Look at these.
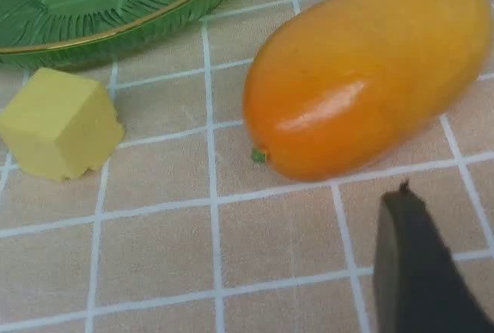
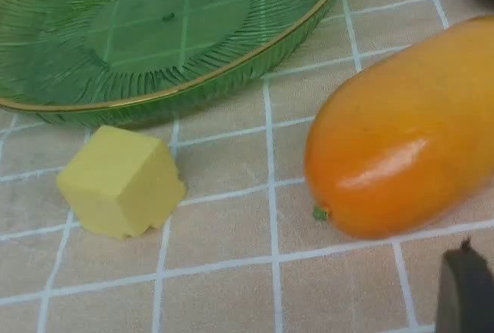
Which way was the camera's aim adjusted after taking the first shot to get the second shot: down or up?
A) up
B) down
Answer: A
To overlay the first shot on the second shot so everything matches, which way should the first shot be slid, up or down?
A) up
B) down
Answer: B
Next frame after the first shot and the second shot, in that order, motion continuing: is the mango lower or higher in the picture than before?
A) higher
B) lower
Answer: B
